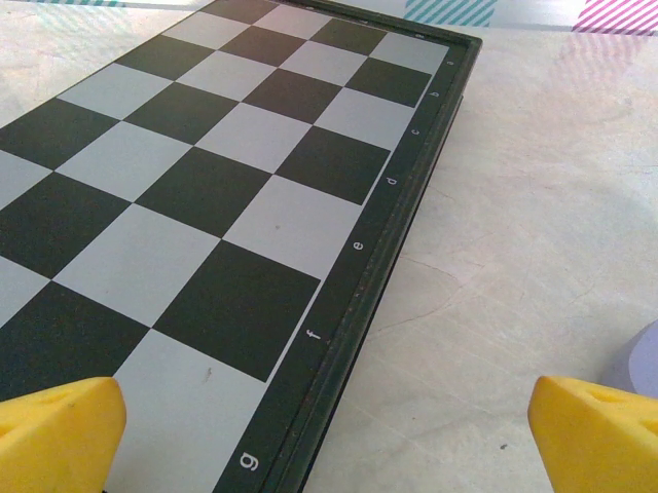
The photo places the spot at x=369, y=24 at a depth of 10.6 inches.
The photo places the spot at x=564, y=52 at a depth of 14.0 inches.
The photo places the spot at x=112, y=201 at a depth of 6.1 inches.
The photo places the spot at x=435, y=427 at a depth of 5.9 inches.
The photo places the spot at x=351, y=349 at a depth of 4.9 inches.
